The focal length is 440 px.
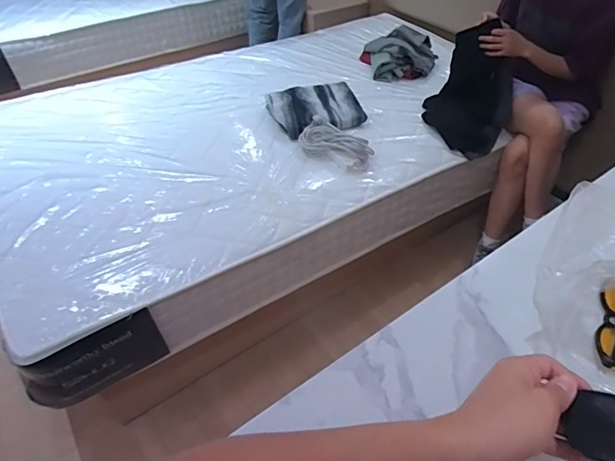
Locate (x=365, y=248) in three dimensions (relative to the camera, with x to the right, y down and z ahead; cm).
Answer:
(19.9, 5.9, 148.0)

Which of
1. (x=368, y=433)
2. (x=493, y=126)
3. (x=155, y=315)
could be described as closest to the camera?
(x=368, y=433)

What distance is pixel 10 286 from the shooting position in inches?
42.43

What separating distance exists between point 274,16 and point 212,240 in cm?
180.6

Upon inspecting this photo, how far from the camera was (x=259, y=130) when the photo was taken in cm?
153.3

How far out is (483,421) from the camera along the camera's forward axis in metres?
0.308

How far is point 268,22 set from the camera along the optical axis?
254.5 centimetres

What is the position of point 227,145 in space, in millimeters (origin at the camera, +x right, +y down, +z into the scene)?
(-264, -283, 1491)

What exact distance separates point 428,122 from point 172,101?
3.237 ft

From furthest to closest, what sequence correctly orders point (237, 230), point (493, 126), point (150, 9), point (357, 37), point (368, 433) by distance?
point (150, 9) → point (357, 37) → point (493, 126) → point (237, 230) → point (368, 433)

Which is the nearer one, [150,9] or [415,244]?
[415,244]

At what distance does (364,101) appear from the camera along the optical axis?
5.464 feet

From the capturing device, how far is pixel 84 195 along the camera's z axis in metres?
1.296

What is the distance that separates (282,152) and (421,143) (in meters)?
0.472

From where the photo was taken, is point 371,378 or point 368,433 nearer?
point 368,433

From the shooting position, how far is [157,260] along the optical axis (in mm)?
1142

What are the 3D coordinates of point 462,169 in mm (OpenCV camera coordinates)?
(546, -213, 1510)

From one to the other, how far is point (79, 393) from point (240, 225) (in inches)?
21.78

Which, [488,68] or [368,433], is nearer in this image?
[368,433]

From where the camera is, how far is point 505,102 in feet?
5.121

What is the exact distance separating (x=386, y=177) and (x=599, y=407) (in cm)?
107.5

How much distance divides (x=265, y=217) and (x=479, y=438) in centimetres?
96.3

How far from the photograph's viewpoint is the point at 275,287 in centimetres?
129.0
